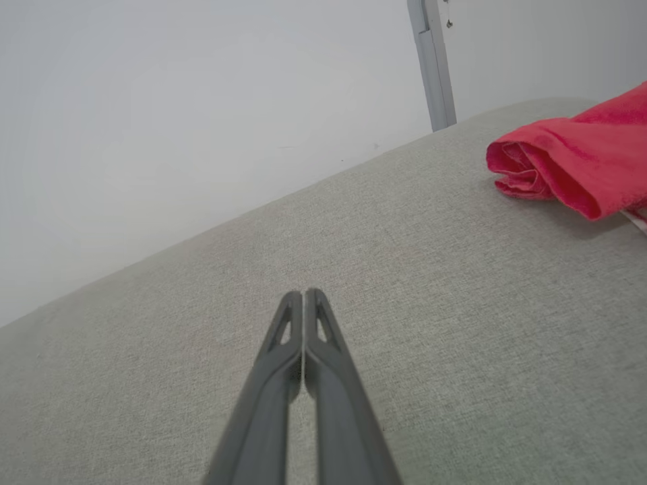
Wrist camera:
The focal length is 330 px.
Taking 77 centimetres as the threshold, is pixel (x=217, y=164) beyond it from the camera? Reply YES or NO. NO
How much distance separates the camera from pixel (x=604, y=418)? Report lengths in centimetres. About 14.2 centimetres from the camera.
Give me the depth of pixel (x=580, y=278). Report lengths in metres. Depth: 0.193 metres.
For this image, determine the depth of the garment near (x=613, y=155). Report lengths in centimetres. 20.2 centimetres or so.
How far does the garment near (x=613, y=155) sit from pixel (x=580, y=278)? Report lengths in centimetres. They're about 7.6 centimetres apart.
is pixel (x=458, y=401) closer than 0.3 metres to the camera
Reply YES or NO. YES
